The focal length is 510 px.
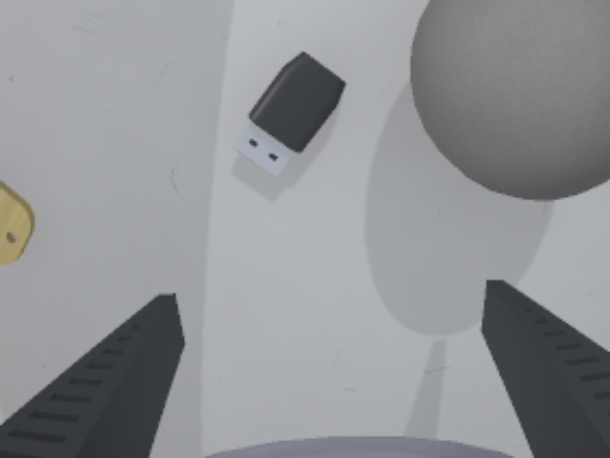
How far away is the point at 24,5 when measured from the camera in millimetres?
120

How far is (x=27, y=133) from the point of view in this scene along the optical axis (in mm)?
134

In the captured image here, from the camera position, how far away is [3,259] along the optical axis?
14.6 centimetres

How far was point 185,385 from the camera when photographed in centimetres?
16.6

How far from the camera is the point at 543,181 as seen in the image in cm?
8.8

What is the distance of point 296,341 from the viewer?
0.159 m

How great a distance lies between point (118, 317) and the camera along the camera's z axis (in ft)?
0.515

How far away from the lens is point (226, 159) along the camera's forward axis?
5.41 inches
